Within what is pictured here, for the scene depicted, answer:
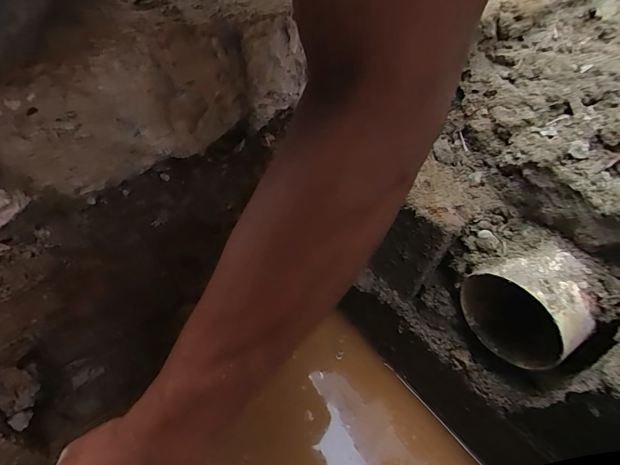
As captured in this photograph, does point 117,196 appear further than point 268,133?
No

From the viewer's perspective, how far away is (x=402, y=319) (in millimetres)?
502

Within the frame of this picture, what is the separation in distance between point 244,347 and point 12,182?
227mm

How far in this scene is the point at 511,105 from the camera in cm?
39.1

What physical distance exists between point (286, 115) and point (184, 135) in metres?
0.120

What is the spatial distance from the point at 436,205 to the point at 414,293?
0.128 m

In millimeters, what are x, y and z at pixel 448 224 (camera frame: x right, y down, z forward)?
(142, -8, 393)

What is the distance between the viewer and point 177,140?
0.341 metres

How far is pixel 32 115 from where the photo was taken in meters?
0.257

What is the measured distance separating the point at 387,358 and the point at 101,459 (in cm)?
42.9

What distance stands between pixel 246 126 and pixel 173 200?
0.350 feet

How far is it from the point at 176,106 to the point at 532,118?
339 mm

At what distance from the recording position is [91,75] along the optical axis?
10.40 inches

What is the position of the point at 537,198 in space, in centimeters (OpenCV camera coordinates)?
(22.9, -3.4, 38.5)

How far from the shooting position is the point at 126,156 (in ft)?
1.080

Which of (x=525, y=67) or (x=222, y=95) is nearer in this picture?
(x=222, y=95)

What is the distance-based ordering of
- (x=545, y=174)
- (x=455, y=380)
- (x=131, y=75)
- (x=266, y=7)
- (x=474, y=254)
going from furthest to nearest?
(x=455, y=380) > (x=474, y=254) > (x=545, y=174) > (x=266, y=7) > (x=131, y=75)

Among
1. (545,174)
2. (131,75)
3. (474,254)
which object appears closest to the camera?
(131,75)

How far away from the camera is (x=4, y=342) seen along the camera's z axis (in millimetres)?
291

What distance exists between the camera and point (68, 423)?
38.2cm

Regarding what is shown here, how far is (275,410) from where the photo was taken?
0.538 m

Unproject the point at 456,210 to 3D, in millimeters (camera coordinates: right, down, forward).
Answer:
(155, -23, 403)

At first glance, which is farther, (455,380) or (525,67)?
(455,380)
